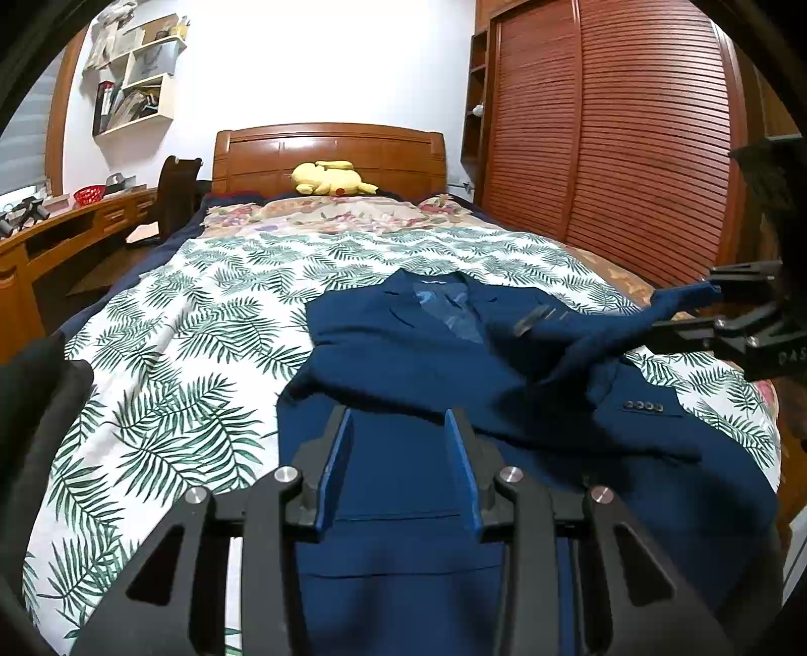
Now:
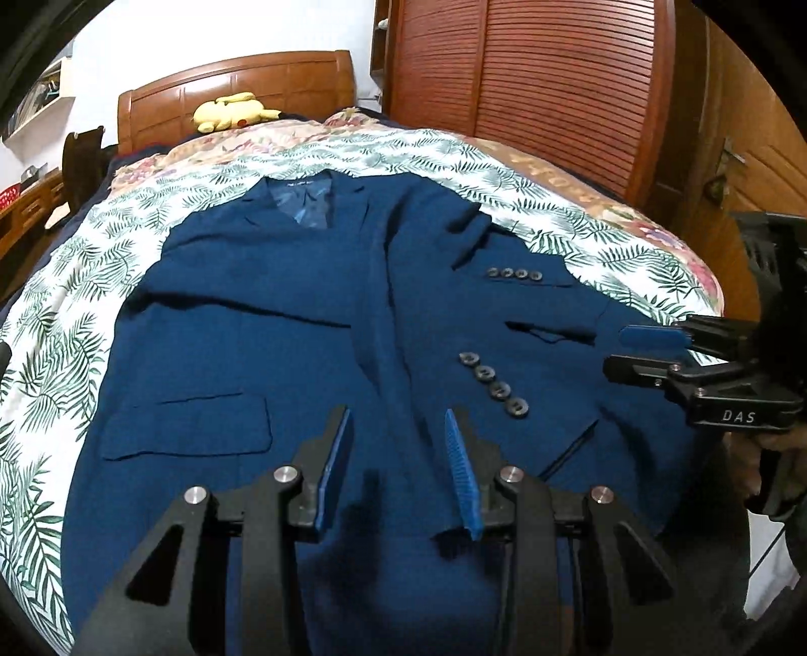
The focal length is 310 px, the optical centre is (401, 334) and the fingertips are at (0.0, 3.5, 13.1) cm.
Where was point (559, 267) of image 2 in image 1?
[672, 398]
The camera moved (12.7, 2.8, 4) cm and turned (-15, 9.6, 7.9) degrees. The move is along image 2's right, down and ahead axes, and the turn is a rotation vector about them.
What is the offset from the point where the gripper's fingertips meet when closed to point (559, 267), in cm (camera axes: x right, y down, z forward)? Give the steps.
Match in image 1: (672, 398)
Lens distortion: too large to triangulate
Depth ≈ 28.7 cm
Right of the camera ≈ 16.5 cm
Down from the camera ≈ -7.0 cm
Offset = (right, down, depth) − fingertips = (16.5, -7.0, 28.7) − (0.0, 3.5, 13.1) = (16.5, -10.5, 15.6) cm
Would closing now pinch that exact spot? no
